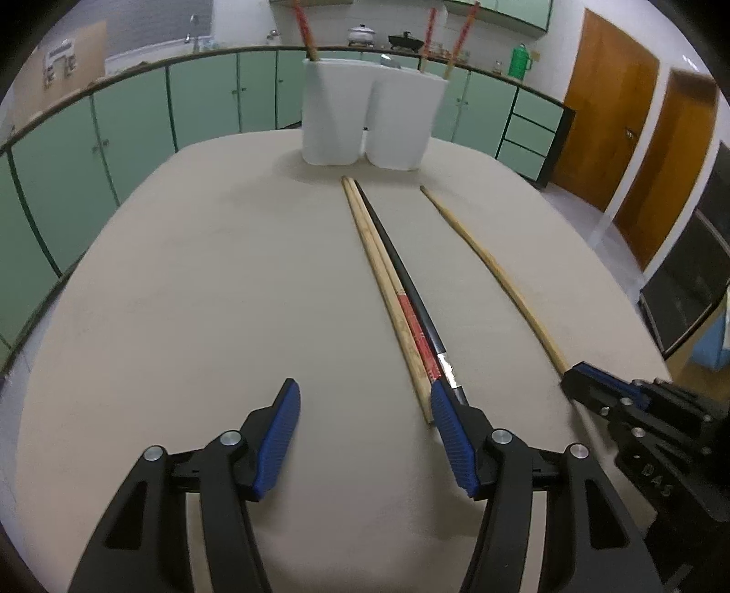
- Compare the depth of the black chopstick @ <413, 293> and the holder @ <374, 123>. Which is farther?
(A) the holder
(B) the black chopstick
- (A)
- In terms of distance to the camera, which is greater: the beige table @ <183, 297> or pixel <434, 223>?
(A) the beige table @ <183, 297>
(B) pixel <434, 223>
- (B)
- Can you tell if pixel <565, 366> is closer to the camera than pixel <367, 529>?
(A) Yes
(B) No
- (B)
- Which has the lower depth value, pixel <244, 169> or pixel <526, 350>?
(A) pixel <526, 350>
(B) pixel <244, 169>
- (A)
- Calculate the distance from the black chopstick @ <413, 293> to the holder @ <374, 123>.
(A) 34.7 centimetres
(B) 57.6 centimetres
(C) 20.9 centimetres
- (C)
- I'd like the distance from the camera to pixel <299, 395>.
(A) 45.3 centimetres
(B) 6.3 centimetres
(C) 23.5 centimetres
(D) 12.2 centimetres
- (D)
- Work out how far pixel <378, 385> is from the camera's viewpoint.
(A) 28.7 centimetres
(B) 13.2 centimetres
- (B)
